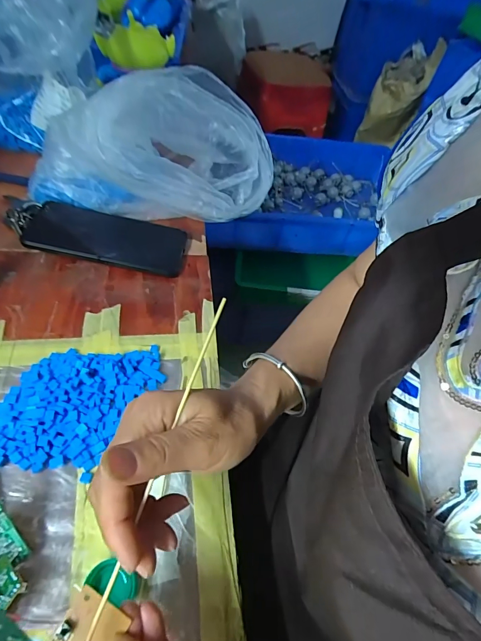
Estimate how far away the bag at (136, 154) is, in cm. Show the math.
Edge pixels: (35, 166), (273, 177)
Actual size ≈ 29.3 cm
Size in pixels = √((273 − 35)² + (177 − 166)²) = 238 px
Focal length ≈ 360 px
Distance = focal length × actual size ÷ size in pixels = 360 × 29.3 ÷ 238 = 44.3 cm
